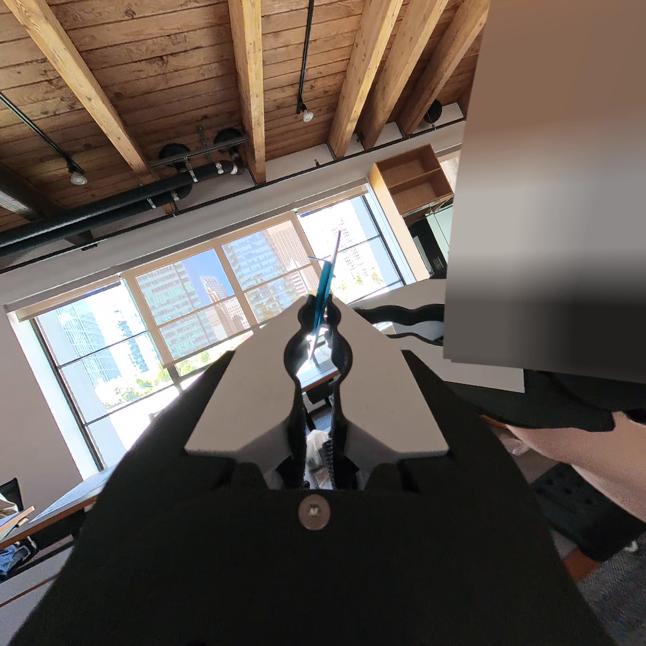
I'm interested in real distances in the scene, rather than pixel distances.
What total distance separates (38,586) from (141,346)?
340.9 centimetres

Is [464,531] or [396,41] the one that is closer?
[464,531]

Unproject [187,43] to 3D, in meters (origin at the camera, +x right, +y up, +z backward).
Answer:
(-1.040, 2.146, -2.082)

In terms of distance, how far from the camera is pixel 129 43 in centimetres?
193.5

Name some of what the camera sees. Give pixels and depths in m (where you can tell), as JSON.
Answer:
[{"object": "windows", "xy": [209, 314]}, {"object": "blue disc", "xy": [324, 286], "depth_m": 0.132}]

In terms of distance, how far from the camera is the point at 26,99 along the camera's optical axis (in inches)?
77.93

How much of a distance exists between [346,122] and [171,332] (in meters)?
3.545

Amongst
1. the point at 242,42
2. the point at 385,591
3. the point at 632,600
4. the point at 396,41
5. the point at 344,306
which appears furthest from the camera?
the point at 396,41

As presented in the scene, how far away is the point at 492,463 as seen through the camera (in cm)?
6.1

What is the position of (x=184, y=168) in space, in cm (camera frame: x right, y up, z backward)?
(-154.4, 172.1, -302.3)

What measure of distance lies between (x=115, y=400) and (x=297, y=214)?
353.4cm

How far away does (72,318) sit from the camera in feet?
11.391

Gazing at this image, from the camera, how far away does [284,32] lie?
231.2 cm

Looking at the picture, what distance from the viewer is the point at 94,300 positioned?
3.521m

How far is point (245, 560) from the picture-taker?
0.044 metres

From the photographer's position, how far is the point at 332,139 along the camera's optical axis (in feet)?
12.541

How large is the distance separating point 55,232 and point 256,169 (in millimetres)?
2189

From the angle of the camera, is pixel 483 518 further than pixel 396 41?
No
